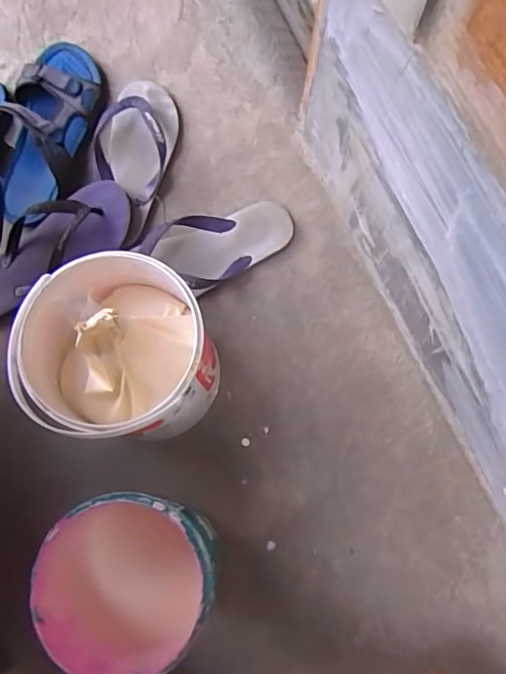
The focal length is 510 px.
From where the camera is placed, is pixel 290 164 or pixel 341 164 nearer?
pixel 341 164

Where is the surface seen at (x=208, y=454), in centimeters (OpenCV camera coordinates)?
(-5.7, 15.1, 64.5)

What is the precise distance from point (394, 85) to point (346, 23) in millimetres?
93

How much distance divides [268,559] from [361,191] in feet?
1.504

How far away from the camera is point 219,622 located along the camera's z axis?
0.584m

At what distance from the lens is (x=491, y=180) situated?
39.9 centimetres

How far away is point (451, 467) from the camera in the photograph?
61.7 cm

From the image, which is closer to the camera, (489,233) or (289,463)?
(489,233)

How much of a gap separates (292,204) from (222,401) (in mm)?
287

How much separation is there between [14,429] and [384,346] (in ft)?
1.636

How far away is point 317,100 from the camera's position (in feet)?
2.065

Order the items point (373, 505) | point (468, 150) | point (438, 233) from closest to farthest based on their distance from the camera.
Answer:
point (468, 150) → point (438, 233) → point (373, 505)

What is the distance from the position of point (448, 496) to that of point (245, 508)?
0.826 feet

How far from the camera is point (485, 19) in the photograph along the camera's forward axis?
36.7 cm

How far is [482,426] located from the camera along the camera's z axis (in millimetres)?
552

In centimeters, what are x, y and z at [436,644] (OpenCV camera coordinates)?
(21.0, 35.3, 56.1)

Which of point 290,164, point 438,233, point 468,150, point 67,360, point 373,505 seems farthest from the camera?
point 290,164

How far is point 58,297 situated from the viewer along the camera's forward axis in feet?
1.775

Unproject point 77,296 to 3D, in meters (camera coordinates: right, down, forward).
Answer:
(-0.187, -0.043, 0.549)

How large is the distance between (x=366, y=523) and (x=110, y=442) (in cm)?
33.9

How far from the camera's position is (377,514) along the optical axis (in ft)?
2.000

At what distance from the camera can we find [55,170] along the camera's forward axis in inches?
28.24

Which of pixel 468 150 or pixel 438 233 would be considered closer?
pixel 468 150
